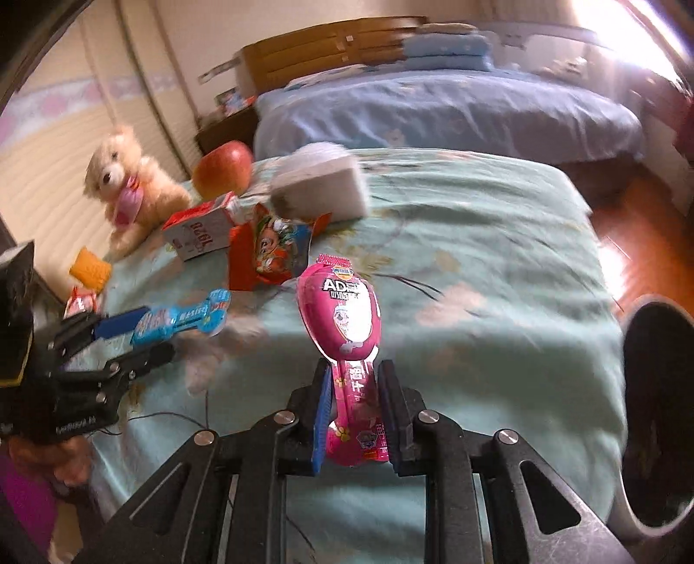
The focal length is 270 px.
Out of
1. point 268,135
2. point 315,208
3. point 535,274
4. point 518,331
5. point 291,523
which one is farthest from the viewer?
point 268,135

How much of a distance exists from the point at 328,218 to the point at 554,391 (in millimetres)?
201

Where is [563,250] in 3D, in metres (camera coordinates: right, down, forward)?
(0.153, -0.034, 0.147)

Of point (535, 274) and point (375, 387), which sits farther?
point (535, 274)

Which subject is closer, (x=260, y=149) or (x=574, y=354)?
(x=574, y=354)

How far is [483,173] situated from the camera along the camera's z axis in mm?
227

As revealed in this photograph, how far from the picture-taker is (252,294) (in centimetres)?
19.2

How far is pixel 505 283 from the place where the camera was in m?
0.147

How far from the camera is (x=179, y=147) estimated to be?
1.253 metres

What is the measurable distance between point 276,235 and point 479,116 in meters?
0.526

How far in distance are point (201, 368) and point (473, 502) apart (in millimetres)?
177

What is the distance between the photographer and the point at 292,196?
0.202m

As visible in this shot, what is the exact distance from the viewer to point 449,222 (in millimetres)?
192

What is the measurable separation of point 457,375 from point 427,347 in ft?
0.071

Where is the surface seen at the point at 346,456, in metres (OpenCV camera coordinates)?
(-0.002, 0.062, 0.092)

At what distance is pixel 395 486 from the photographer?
9.5 centimetres

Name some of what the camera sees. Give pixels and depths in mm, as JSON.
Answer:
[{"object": "pink snack packet", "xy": [343, 317], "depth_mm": 120}]

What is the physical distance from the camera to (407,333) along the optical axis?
0.141 meters
